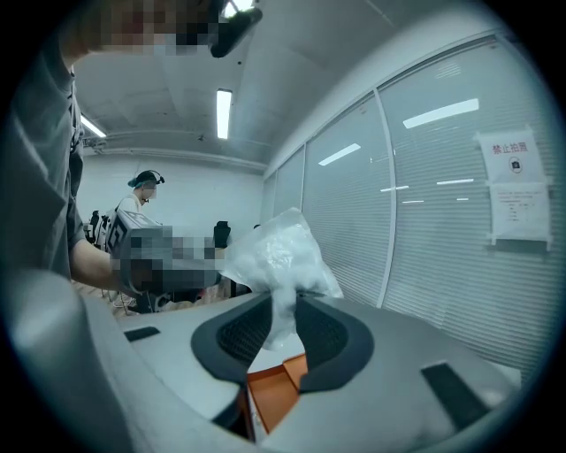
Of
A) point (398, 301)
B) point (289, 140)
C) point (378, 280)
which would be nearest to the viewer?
point (398, 301)

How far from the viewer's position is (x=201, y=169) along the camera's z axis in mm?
3116

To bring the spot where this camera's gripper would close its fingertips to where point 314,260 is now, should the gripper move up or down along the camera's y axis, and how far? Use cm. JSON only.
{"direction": "up", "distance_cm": 2.2}

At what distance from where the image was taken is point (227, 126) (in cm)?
189.4

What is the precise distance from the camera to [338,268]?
3.410 feet

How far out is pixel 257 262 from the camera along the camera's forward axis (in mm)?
113

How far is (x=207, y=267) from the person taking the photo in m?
0.151

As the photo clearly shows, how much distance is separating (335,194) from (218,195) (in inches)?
124.52

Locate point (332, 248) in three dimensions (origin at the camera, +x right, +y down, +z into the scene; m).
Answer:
(0.435, 0.200, 1.126)

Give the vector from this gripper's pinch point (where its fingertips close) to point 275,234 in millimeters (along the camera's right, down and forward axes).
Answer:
(0, -45, 15)

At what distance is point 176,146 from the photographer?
8.733 ft

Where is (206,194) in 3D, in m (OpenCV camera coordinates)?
(-2.045, -0.832, 3.226)

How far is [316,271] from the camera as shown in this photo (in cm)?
11.0

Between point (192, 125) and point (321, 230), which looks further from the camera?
point (192, 125)

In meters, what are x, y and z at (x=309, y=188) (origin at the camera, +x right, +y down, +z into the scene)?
(0.310, -0.439, 1.518)

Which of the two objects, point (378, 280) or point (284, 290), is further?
point (378, 280)

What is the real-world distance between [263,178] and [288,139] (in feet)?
5.240

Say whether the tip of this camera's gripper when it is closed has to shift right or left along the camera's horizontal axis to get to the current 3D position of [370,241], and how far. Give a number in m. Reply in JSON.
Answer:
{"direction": "right", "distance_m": 0.591}

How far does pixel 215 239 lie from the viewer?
3.272m

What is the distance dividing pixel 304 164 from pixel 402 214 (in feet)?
4.396

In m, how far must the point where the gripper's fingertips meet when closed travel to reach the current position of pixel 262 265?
0.022

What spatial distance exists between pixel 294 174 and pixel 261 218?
192.4cm

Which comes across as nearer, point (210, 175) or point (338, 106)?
point (338, 106)

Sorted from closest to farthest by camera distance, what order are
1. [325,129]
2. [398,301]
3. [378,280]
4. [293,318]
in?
1. [293,318]
2. [398,301]
3. [378,280]
4. [325,129]

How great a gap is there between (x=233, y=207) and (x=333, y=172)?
2964 mm

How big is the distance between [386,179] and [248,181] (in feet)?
11.384

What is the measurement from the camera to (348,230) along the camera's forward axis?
982 mm
